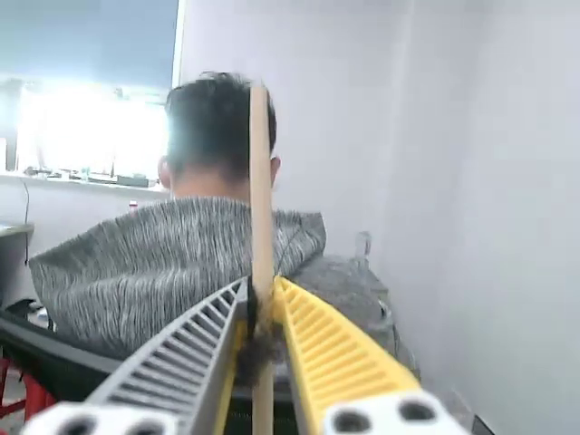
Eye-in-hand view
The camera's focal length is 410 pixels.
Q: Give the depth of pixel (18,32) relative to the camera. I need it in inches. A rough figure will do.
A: about 81 inches
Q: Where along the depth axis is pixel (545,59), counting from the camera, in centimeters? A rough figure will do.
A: about 128 centimeters
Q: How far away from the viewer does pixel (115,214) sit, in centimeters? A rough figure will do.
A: about 217 centimeters
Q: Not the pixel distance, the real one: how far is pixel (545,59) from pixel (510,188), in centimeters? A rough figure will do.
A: about 41 centimeters
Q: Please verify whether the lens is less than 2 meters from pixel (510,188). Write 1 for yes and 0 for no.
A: 1
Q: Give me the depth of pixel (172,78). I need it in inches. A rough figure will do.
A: about 82 inches
